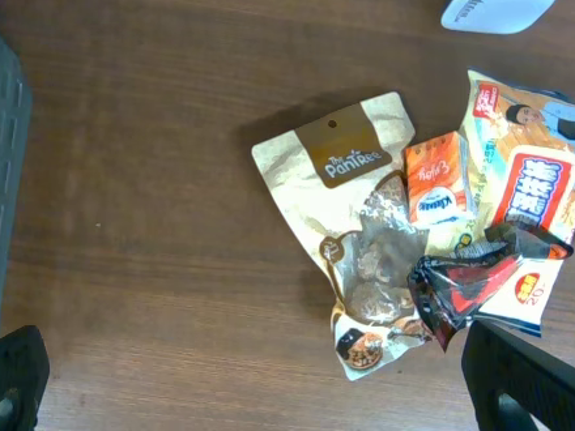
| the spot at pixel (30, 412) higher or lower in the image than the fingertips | lower |
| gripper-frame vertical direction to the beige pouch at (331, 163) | down |
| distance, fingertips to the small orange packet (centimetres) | 30.0 |
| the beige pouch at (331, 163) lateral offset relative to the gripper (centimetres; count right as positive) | +6.3 |
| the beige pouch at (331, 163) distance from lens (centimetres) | 36.9 |
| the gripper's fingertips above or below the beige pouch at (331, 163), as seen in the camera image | below |
